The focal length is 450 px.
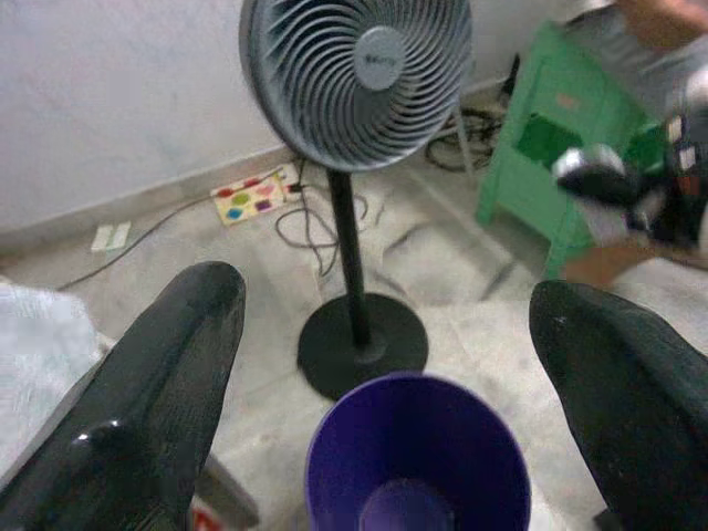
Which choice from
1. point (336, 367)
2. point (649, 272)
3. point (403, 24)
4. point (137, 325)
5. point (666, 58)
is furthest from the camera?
point (649, 272)

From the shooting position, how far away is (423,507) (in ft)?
2.510

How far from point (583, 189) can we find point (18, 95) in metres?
1.241

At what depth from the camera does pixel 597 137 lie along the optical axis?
87.9 centimetres

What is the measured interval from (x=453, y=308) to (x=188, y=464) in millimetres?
1020

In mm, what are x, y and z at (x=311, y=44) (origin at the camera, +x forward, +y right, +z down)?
(434, -44, -215)

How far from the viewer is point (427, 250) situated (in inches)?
46.74

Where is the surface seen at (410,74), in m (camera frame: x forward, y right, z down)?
(0.495, 0.060, -0.212)

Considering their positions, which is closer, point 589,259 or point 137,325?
point 137,325

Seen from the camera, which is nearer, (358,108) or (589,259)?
(358,108)

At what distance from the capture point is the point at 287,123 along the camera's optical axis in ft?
1.517

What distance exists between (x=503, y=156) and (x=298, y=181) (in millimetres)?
621

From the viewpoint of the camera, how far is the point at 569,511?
768 millimetres

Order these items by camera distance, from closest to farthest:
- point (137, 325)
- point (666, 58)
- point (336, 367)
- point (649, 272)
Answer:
1. point (137, 325)
2. point (666, 58)
3. point (336, 367)
4. point (649, 272)

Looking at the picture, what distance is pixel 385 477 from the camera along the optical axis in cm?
78.3

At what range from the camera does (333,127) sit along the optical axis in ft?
1.606

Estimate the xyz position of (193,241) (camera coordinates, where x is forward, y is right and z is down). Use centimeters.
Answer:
(124.4, -45.2, -6.9)

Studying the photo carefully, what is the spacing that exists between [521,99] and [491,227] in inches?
14.11

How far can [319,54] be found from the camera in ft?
1.444

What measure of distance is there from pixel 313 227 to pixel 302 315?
30.8cm

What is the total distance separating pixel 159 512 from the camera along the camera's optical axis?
6.4cm

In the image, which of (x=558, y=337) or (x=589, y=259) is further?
(x=589, y=259)

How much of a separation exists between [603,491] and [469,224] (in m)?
1.216
